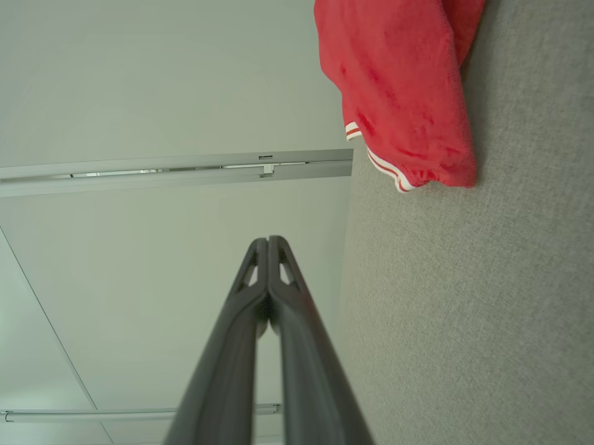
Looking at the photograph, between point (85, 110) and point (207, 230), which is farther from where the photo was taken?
point (207, 230)

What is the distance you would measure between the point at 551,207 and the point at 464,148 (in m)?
0.052

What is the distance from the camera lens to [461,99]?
170mm

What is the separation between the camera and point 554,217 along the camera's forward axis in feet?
0.435

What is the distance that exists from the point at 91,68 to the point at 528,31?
0.601m

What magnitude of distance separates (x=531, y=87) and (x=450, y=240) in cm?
8.7

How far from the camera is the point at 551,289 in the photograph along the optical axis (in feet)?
0.450

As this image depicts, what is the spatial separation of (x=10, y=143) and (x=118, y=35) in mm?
296

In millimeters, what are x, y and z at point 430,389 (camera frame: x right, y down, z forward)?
(93, 118, 223)

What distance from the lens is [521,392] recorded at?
0.156 metres

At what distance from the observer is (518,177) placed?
145mm

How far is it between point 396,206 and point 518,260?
0.101 metres

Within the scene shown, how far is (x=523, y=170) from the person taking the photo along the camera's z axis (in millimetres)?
142

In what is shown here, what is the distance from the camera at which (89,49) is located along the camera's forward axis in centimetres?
46.6

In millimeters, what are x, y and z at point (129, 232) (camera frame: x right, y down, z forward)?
(-365, 21, 626)

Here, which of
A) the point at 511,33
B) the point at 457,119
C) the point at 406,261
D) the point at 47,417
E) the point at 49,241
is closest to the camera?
the point at 511,33

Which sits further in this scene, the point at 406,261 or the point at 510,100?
the point at 406,261

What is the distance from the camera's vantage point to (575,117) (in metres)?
0.120

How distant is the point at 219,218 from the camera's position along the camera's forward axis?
2.122 ft

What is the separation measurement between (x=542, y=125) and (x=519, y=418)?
0.139 m

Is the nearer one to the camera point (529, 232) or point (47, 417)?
point (529, 232)

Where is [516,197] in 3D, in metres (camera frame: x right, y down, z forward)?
(0.098, -0.011, 0.147)

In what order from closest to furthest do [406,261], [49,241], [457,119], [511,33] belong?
1. [511,33]
2. [457,119]
3. [406,261]
4. [49,241]
